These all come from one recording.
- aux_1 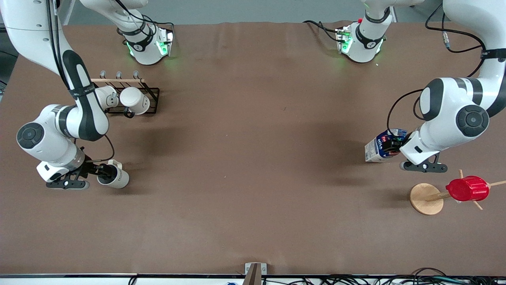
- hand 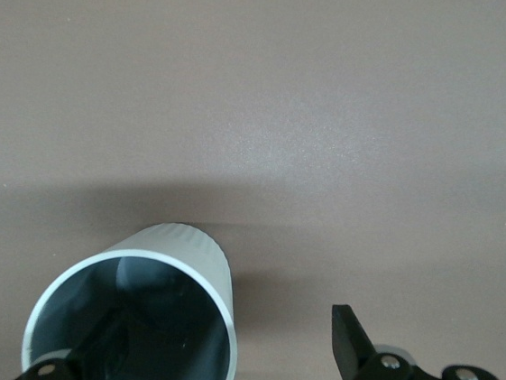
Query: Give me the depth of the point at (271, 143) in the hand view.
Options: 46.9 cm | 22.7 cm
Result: 22.7 cm
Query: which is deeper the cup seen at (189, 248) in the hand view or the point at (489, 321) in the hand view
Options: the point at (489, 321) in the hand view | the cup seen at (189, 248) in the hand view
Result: the point at (489, 321) in the hand view
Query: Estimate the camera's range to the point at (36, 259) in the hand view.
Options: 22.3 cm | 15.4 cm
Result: 22.3 cm
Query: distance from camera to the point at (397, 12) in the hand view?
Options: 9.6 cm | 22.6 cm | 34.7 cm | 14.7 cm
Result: 22.6 cm
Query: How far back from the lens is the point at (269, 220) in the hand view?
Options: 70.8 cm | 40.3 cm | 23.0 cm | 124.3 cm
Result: 23.0 cm
